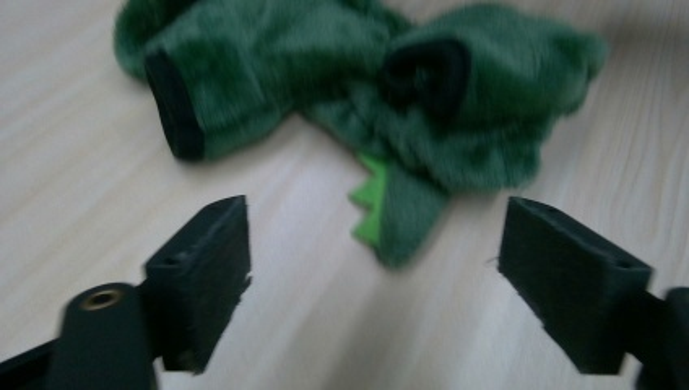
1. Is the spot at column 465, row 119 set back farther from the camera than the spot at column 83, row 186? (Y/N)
N.
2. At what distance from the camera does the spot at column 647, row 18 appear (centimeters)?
23.2 centimetres.
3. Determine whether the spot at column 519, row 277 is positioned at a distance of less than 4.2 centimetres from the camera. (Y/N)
N.
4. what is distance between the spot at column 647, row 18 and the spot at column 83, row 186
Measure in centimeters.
34.9 centimetres.
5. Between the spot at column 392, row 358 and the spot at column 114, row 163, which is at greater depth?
The spot at column 114, row 163.
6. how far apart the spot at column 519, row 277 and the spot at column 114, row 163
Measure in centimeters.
18.1 centimetres.
